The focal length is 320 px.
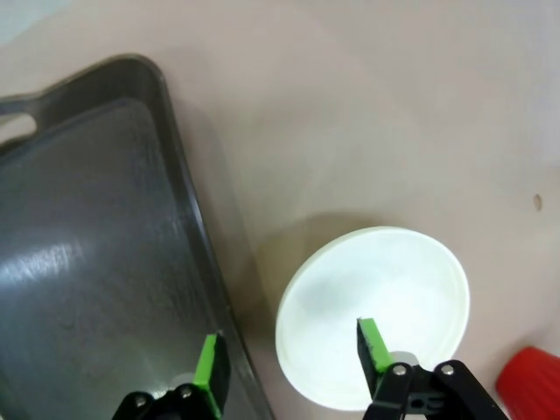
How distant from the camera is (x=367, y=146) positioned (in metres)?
0.191

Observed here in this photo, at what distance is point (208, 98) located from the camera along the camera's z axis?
0.172 meters

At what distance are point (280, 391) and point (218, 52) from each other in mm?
236

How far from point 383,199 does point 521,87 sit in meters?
0.182

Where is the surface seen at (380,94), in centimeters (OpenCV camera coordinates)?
(6.9, -7.9, 18.6)

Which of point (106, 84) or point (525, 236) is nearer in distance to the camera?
point (106, 84)

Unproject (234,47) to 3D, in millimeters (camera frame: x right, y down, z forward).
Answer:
(-23, -100, 168)

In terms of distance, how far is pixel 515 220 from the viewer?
22.5 cm

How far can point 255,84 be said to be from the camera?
0.174 m

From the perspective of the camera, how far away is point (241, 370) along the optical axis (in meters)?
0.203

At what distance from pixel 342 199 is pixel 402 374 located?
123 millimetres

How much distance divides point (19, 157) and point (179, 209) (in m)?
0.116

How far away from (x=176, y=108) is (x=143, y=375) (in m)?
0.179

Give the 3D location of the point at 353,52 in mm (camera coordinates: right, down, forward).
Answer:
(51, -104, 179)

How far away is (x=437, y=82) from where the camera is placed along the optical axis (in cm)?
19.1

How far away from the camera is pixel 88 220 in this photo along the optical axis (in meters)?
0.168

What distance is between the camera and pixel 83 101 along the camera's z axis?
0.157 meters

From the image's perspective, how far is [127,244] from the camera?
17.5 centimetres
